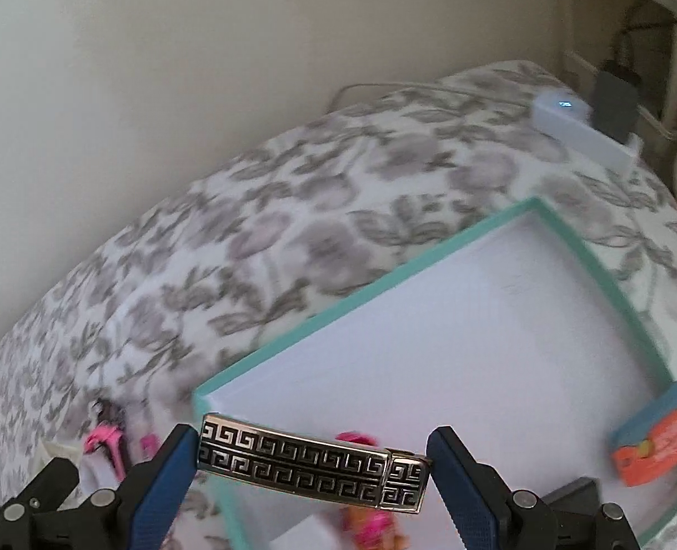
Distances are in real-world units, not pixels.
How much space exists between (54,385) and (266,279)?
1.253ft

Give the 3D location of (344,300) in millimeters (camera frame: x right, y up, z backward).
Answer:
(4, -17, -222)

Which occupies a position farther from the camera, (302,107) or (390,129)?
(302,107)

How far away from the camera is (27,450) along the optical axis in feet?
1.032

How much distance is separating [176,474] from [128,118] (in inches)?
17.48

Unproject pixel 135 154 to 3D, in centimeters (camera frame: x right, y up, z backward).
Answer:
(-27.1, 17.9, -39.2)

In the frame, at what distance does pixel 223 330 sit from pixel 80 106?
1.188 feet

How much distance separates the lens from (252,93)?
14.87 inches

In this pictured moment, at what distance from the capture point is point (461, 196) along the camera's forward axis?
26.7cm

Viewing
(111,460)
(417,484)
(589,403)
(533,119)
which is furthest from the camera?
(533,119)

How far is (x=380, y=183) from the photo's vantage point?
0.993ft

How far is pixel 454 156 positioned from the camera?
11.50 inches

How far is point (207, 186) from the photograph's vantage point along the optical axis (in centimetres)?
40.0

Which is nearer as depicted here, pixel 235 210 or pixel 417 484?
pixel 417 484

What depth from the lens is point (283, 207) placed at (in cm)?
32.8

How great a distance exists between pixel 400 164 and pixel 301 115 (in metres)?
0.183

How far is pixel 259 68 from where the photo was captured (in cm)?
35.5

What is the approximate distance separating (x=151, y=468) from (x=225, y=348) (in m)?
0.192

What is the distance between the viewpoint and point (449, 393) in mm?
195

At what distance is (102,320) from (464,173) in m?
0.445

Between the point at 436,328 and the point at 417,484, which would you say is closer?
the point at 417,484

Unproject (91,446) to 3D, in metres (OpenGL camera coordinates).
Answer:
(-0.229, -0.149, -0.225)

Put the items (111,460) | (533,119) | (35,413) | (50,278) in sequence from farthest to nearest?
(50,278), (35,413), (533,119), (111,460)
